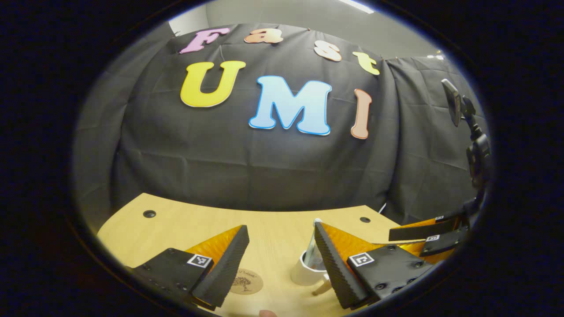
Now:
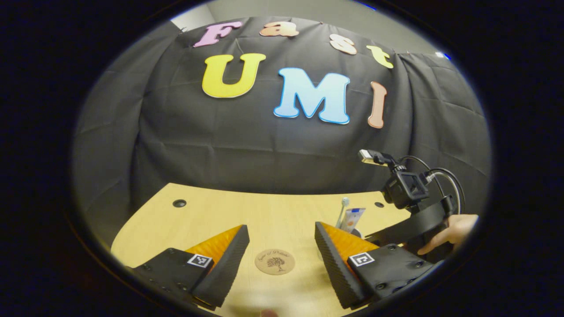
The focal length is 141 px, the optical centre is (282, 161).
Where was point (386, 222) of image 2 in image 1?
[372, 237]
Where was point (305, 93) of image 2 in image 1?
[283, 102]
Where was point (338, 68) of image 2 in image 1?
[320, 76]
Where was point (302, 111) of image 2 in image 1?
[279, 121]
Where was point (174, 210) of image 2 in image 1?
[144, 220]
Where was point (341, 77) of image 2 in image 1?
[322, 85]
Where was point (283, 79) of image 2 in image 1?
[261, 88]
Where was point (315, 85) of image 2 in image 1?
[294, 94]
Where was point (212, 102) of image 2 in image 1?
[188, 111]
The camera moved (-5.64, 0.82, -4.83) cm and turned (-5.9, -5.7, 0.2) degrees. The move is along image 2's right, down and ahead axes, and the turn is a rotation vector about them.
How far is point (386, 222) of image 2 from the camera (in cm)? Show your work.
Match in image 1: (372, 237)
Lens distortion: too large to triangulate
Estimated depth ≈ 42.8 cm
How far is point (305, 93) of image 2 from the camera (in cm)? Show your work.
Match in image 1: (283, 102)
Lens distortion: too large to triangulate
Estimated depth ≈ 68.5 cm
